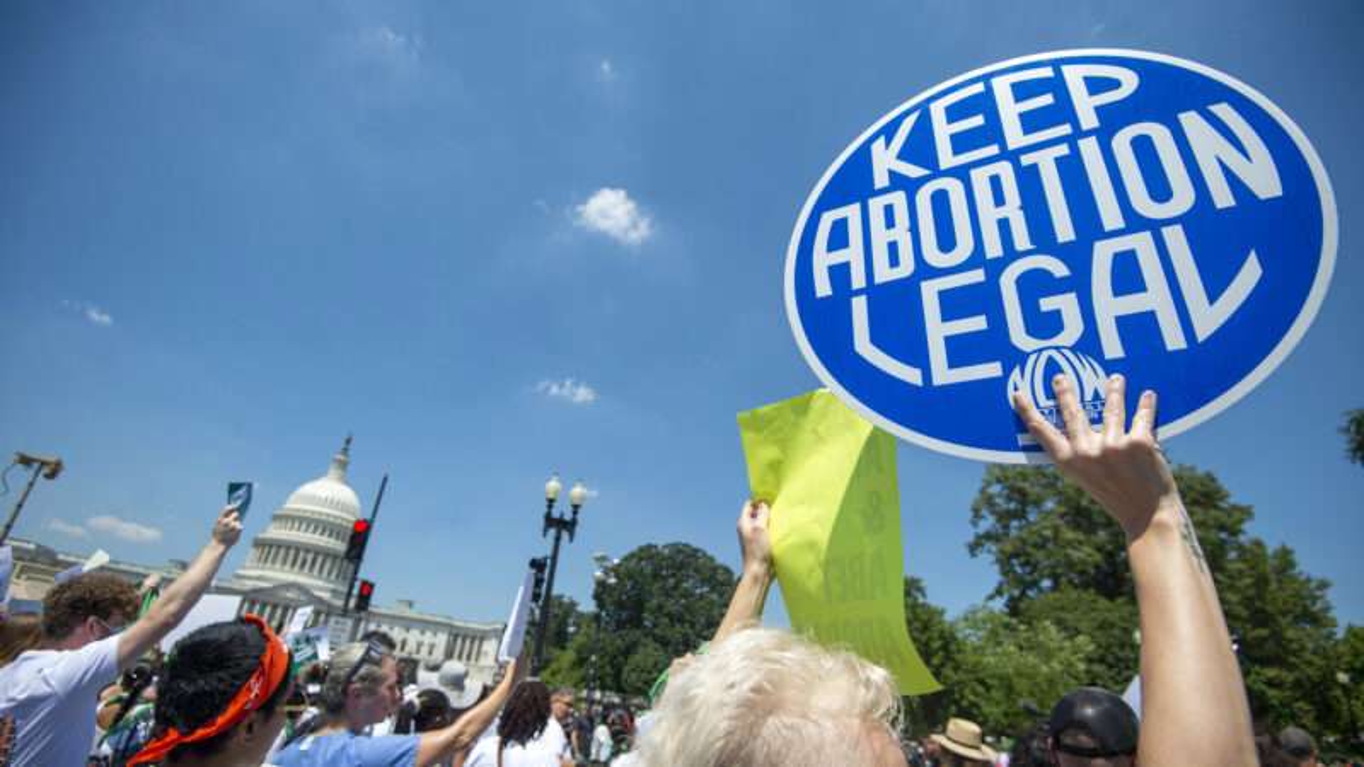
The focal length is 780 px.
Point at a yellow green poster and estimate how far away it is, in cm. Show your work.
Pixel: (834, 529)
Endpoints: (790, 399), (902, 692)
Size in the image = √((902 - 790)² + (692 - 399)²) = 314 px
Actual size ≈ 62.0 cm
Distance = focal length × actual size / size in the image = 780 × 62.0 / 314 = 154.0 cm
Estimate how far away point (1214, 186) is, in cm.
144.0
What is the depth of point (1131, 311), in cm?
142.8
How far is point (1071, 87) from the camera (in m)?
1.514
